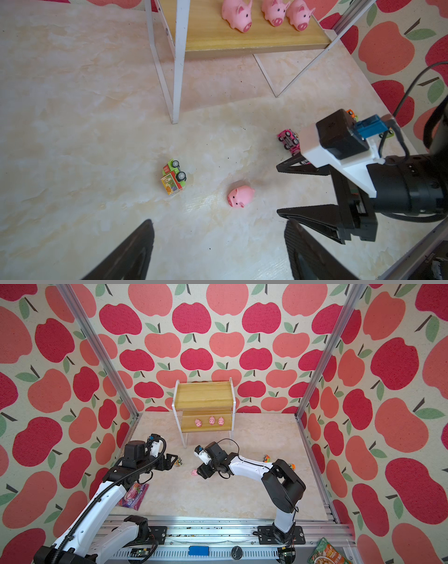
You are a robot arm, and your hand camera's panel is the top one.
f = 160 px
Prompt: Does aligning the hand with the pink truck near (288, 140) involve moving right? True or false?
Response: True.

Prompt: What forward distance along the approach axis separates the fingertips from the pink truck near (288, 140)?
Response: Something like 25.6cm.

